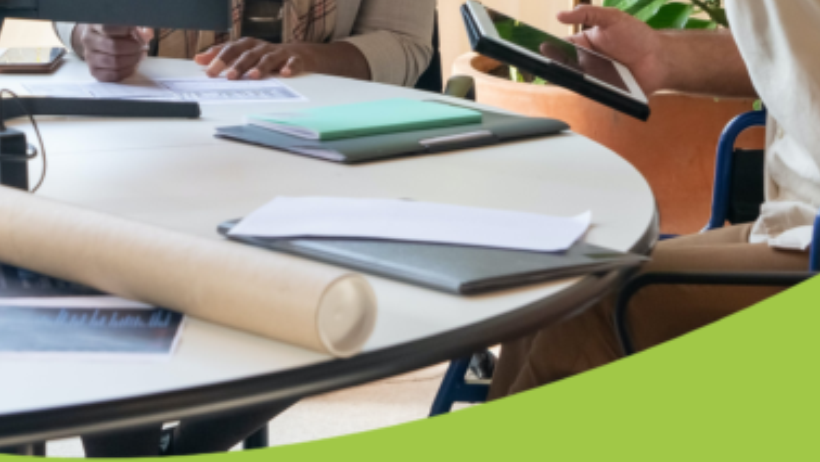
Judging from the image, the white paper on table near (413,224) is about 26 cm long.
The rolled blueprint near (142,261) appears at a camera distance of 110 cm.
At its longest, the green notebook measures roughly 22 cm.
Depth comparison of the green notebook and the white paper on table near (413,224): the farther is the green notebook.
